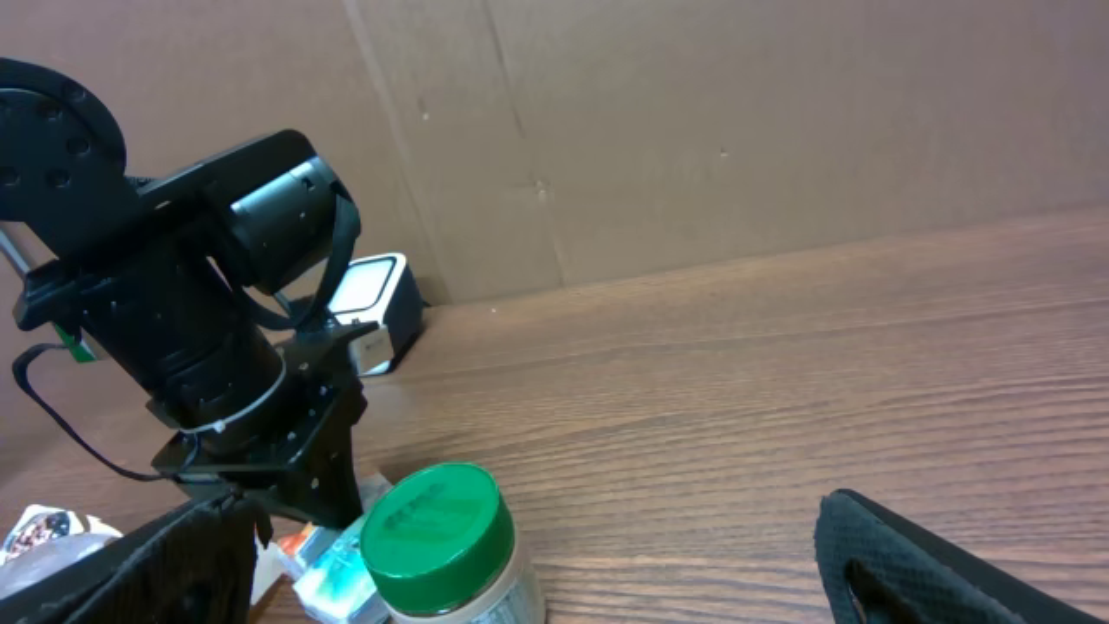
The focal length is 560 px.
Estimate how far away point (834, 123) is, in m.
0.53
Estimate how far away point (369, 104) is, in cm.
61.4
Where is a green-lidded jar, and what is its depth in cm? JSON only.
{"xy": [444, 555], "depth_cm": 22.8}
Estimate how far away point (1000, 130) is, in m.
0.50
